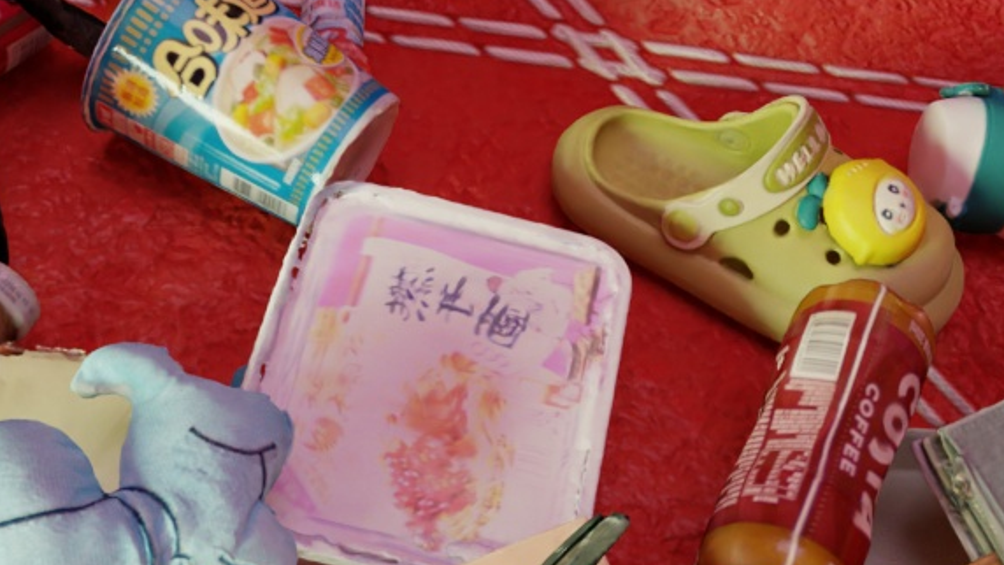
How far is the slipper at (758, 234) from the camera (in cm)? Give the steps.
Edge pixels: (586, 112), (950, 320)
Actual size parallel to the image plane ≈ 18.2 cm
Size in pixels = √((950 - 586)² + (320 - 112)²) = 419 px
Focal length ≈ 1610 px
Distance from the camera = focal length · actual size / size in pixels = 1610 · 18.2 / 419 = 69.9 cm
